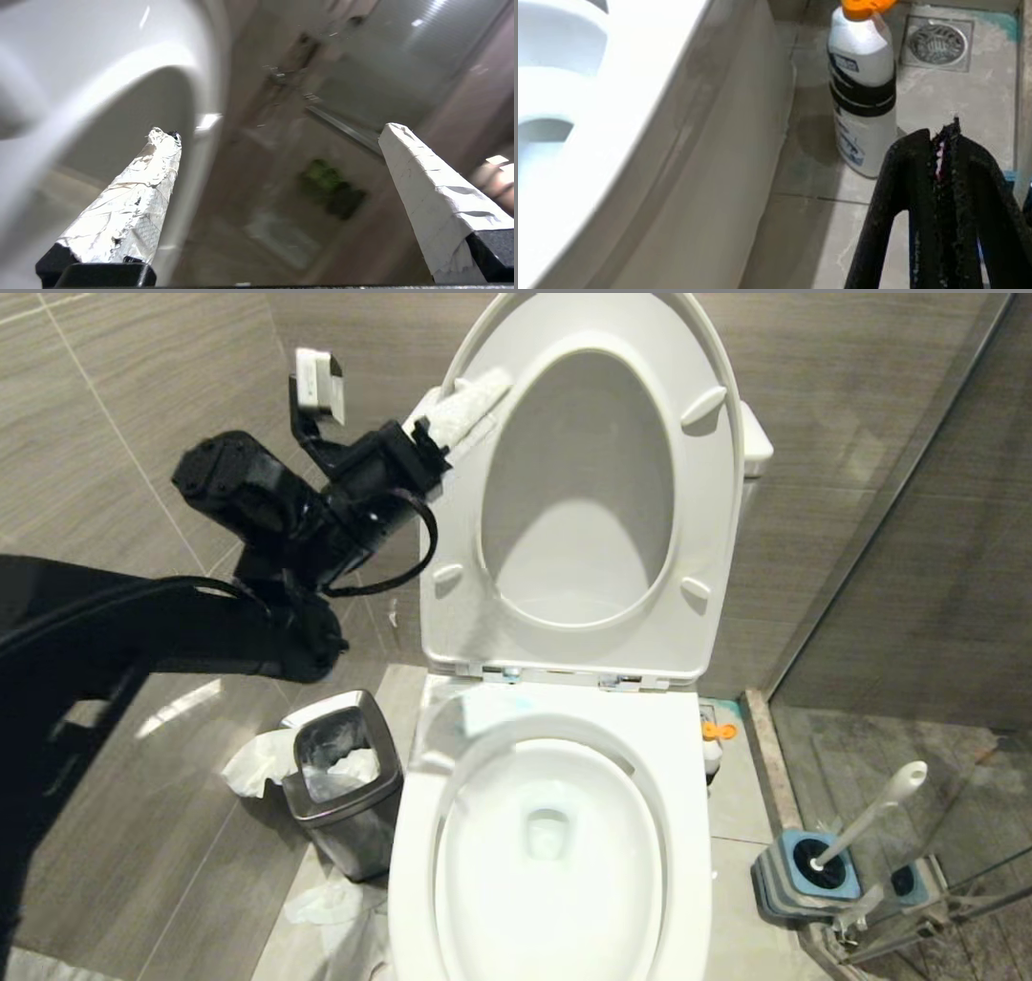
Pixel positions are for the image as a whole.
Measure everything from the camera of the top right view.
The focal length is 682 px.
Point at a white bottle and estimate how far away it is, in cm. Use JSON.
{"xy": [862, 85], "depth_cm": 70.2}
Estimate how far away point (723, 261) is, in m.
0.700
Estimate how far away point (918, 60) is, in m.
0.946
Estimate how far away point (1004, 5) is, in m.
1.004
